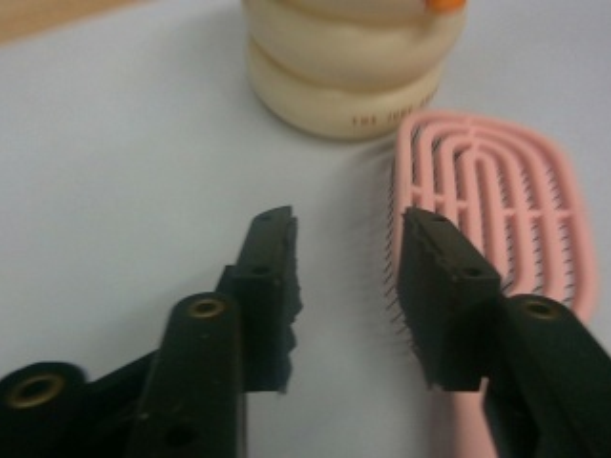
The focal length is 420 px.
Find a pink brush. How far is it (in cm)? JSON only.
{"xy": [482, 172], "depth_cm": 16.4}
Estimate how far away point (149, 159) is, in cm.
19.5
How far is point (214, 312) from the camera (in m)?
0.072
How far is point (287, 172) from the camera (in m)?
0.196
